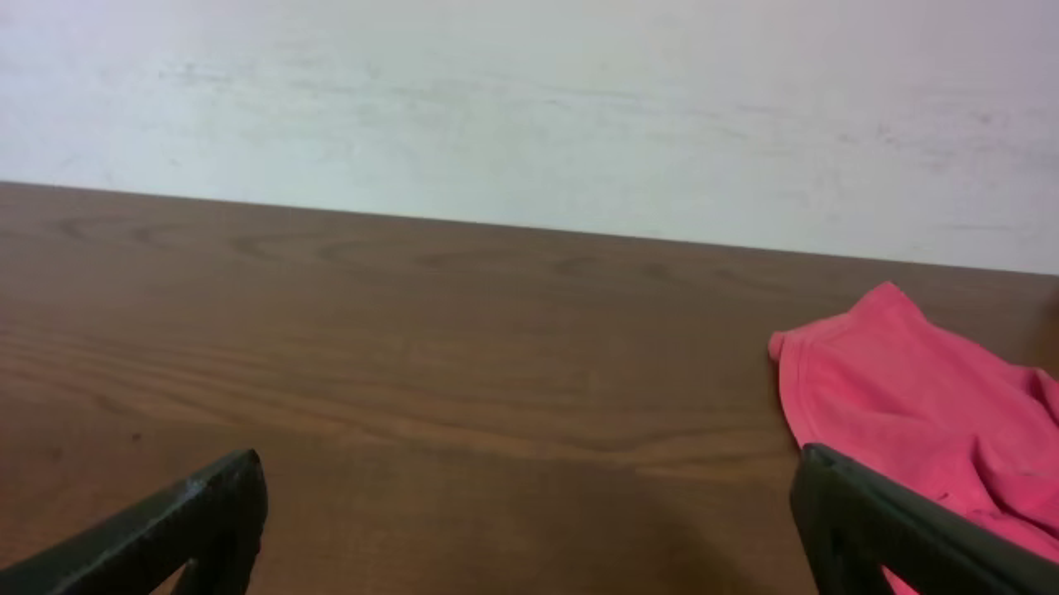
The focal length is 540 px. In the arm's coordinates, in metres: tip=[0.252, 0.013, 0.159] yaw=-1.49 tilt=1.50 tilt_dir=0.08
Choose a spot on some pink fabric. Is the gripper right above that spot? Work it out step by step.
Pink fabric: pixel (899, 394)
Where the gripper would land: below the picture
Offset right in the picture ≈ 0.252 m
Offset up in the picture ≈ 0.217 m
Picture right, in the arm's axes = (cos(yaw), sin(yaw)) = (cos(-1.49), sin(-1.49)) = (0.081, -0.997)
Picture up, in the arm's axes = (-sin(yaw), cos(yaw)) = (0.997, 0.081)
Move = offset right × picture right + offset up × picture up = 0.252 × (0.081, -0.997) + 0.217 × (0.997, 0.081) = (0.237, -0.234) m
New position = tip + move = (0.252, 0.013) + (0.237, -0.234) = (0.489, -0.221) m
Distance to move = √(0.237² + (-0.234)²) = 0.333 m
Lined up (within 0.02 m)? 0.333 ≥ 0.02, so no
